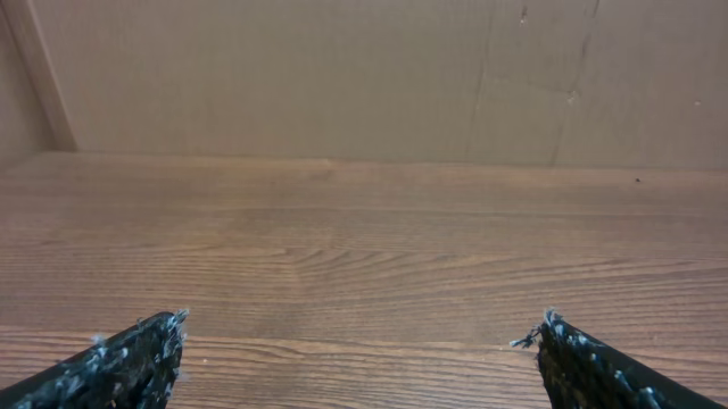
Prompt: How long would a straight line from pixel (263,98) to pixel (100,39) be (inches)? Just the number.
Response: 10

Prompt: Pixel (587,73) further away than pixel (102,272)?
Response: yes

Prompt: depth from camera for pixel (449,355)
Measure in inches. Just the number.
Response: 11

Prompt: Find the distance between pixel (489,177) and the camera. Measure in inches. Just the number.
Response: 23

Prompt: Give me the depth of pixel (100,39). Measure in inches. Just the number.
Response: 22

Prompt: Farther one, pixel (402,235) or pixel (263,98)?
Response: pixel (263,98)

